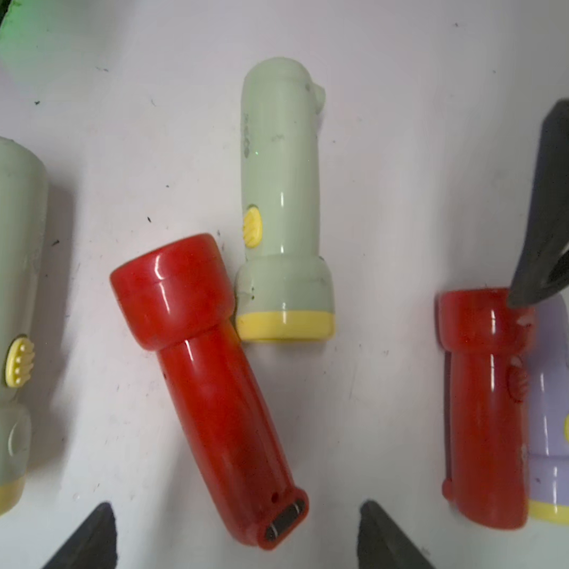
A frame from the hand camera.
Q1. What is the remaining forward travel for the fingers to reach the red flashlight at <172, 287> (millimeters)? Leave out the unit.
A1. 57

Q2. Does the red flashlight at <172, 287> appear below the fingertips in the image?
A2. no

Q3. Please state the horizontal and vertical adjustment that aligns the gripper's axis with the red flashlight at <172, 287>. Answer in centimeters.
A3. left by 2.5 / up by 3.9

